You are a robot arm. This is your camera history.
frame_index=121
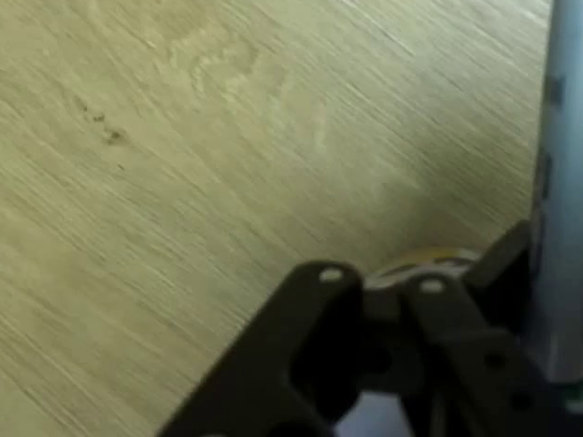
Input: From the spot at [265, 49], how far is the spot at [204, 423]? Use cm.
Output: Looks like 21.7 centimeters.
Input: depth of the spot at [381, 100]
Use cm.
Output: Roughly 27.9 centimeters.
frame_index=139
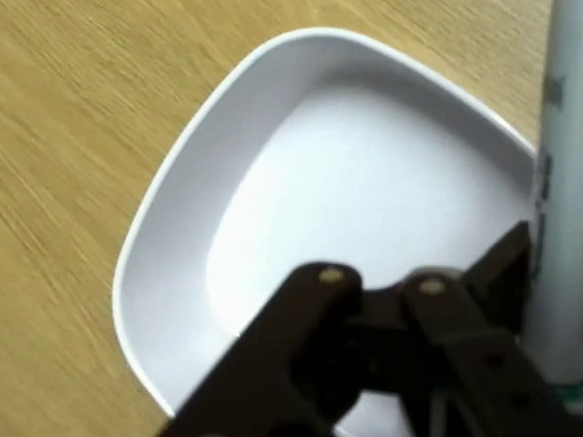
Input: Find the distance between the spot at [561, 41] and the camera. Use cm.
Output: Depth: 12.1 centimeters.
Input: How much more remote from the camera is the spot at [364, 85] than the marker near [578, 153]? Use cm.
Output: The spot at [364, 85] is 18.0 centimeters farther back.
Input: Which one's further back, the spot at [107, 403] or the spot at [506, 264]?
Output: The more distant is the spot at [107, 403].
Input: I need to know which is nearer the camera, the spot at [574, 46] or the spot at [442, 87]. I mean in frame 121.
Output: It looks like the spot at [574, 46] is nearer.
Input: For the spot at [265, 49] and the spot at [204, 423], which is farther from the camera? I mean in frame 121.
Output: The spot at [265, 49] is further.
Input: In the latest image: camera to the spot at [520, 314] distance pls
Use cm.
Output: It's roughly 11.4 centimeters from the lens.
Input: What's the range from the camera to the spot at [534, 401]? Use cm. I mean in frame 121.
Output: 8.6 centimeters, roughly.
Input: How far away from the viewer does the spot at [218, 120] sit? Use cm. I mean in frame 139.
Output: It's about 29.2 centimeters away.
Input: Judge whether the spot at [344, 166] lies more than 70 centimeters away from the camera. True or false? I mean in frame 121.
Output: false
